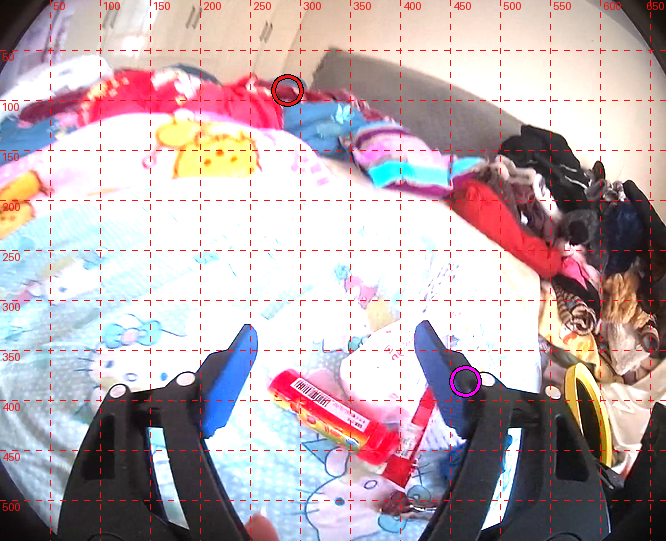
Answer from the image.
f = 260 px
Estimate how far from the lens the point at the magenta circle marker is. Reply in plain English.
Roughly 6.9 cm from the viewpoint.
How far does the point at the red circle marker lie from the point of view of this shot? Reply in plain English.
99.2 cm or so.
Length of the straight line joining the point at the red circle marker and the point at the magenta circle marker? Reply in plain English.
Roughly 128.7 cm.
